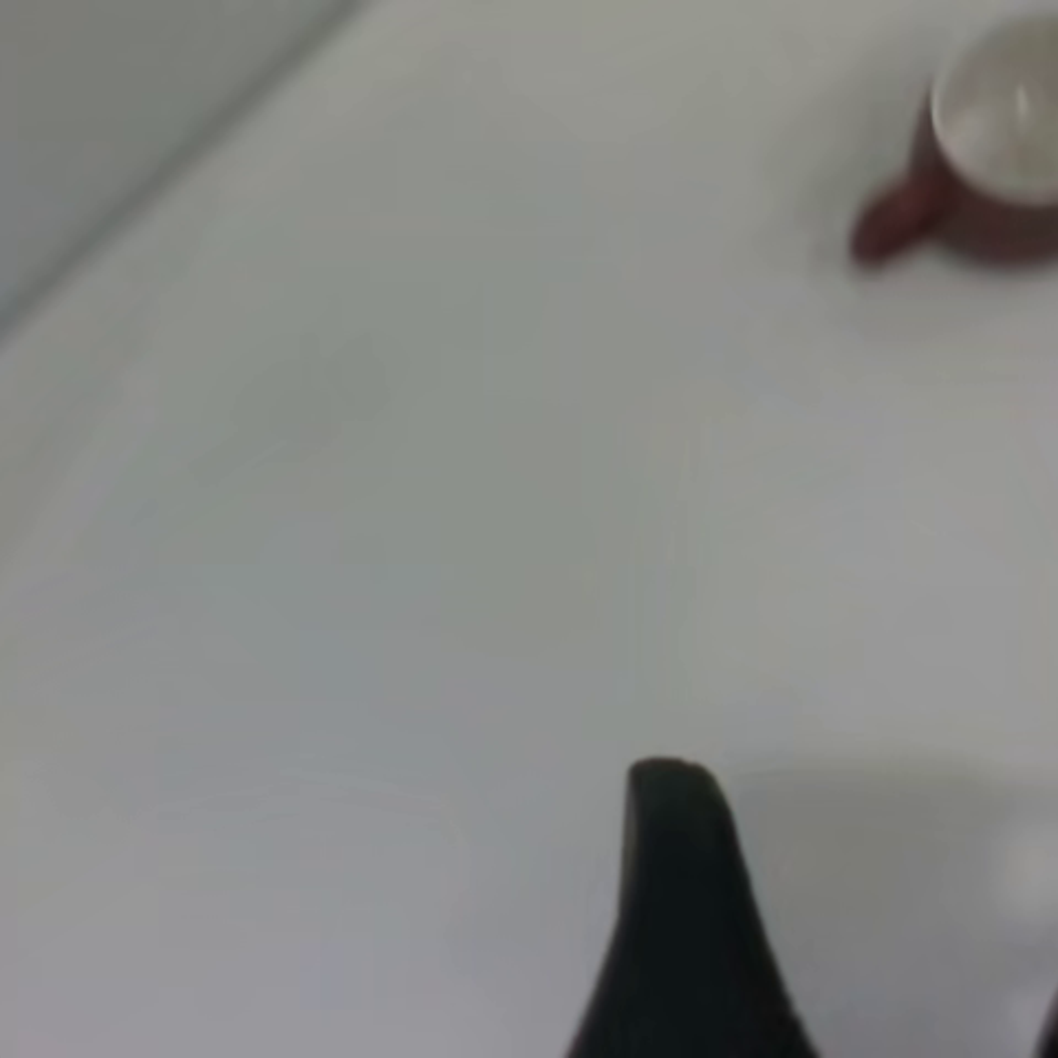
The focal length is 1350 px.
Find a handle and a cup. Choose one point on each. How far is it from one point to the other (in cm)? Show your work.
Handle: pixel (904, 214), depth ~ 58.4 cm
Cup: pixel (1026, 166), depth ~ 56.7 cm
Gap in the image plane ~ 4.7 cm
Depth gap = 58.4 - 56.7 = 1.7 cm
Total distance = sqrt(gap in the image plane**2 + depth gap**2) = sqrt(4.7**2 + 1.7**2) = 5.0 cm
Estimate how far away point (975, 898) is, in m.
0.56
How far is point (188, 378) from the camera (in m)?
0.71
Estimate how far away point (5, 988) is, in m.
0.69
